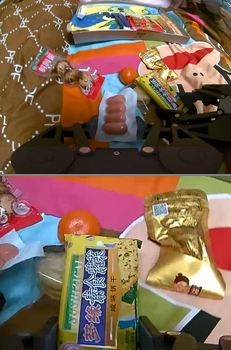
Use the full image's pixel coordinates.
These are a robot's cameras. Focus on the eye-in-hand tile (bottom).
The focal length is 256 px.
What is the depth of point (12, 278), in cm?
18.2
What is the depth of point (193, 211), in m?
0.214
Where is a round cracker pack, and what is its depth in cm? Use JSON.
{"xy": [53, 275], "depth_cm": 18.2}
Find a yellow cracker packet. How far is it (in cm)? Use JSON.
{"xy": [99, 301], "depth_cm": 13.8}
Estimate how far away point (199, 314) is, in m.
0.175
